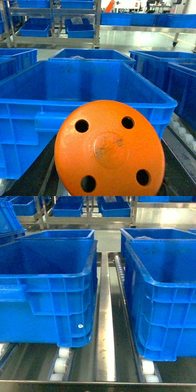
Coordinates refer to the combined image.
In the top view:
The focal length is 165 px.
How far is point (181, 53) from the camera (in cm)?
99.1
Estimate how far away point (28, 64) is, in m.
0.91
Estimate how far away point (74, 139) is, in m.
0.07
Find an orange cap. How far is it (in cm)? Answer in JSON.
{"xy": [108, 151], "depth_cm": 6.2}
